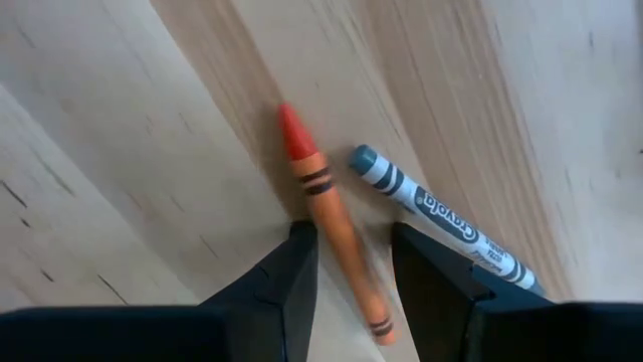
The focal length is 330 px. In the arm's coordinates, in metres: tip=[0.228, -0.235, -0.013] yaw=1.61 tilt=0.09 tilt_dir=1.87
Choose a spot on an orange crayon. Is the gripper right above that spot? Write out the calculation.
Orange crayon: at (337, 226)
Going straight down, the gripper lands at: (359, 236)
Gap right in the picture ≈ -0.009 m
Gap up in the picture ≈ 0.007 m
Picture right, in the arm's axes = (cos(yaw), sin(yaw)) = (cos(1.61), sin(1.61)) = (-0.039, 0.999)
Picture up, in the arm's axes = (-sin(yaw), cos(yaw)) = (-0.999, -0.039)
Move = gap right · picture right + gap up · picture up = -0.009 · (-0.039, 0.999) + 0.007 · (-0.999, -0.039) = (-0.007, -0.009) m
Goal = tip + move = (0.228, -0.235) + (-0.007, -0.009) = (0.221, -0.244) m
Length of the move = √((-0.007)² + (-0.009)²) = 0.011 m
Lined up (within 0.02 m)? 0.011 < 0.02, so yes
